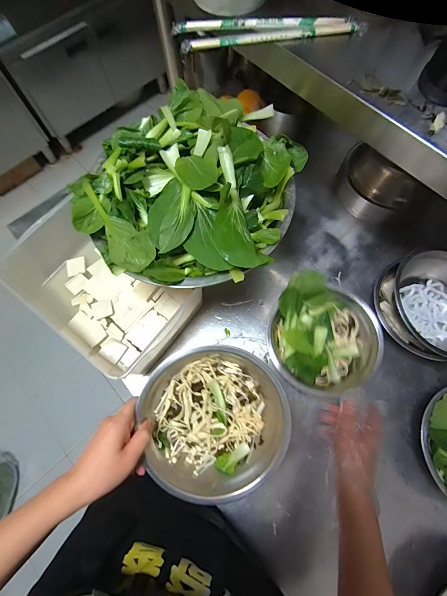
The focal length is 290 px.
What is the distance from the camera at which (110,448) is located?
1.055ft

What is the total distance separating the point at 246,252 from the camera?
13.88 inches

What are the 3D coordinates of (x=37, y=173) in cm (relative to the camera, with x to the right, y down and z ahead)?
(-105.7, -70.7, 162.7)

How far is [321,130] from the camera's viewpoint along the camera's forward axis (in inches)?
28.27

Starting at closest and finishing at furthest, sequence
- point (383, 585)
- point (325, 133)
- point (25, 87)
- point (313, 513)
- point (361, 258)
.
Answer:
point (383, 585), point (313, 513), point (361, 258), point (325, 133), point (25, 87)

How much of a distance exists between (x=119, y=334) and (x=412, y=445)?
1.767 feet

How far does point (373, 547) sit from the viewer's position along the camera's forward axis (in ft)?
1.020

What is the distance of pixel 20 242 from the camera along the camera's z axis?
1.668ft

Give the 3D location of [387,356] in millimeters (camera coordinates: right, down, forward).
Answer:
(305, 109, 533)

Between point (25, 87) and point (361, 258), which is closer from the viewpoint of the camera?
point (361, 258)

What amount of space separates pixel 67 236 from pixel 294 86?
496mm

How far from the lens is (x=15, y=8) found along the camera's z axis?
1.072 m

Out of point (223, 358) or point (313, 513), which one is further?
point (313, 513)

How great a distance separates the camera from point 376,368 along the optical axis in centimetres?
48.3

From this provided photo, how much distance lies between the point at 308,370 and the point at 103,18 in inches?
69.27

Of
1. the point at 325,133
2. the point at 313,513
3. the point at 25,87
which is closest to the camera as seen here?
the point at 313,513

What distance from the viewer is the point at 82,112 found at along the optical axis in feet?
5.120

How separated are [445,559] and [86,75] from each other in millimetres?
2083

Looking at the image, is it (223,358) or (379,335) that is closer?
(223,358)

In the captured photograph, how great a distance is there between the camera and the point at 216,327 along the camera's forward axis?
55.8 cm

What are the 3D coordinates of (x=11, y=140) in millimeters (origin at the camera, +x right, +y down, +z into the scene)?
(-1044, -778, 1412)

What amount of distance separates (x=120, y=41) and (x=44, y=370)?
5.402 feet

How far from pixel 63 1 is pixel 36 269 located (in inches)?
54.61
